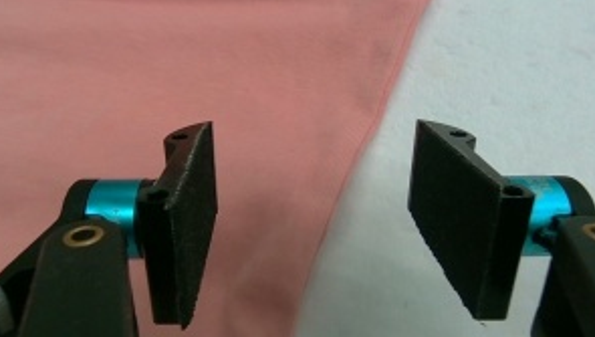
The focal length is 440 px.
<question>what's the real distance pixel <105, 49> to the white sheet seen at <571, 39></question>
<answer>6.9 inches</answer>
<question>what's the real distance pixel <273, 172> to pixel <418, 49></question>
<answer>2.8 inches</answer>
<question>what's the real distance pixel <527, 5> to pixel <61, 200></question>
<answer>7.1 inches</answer>
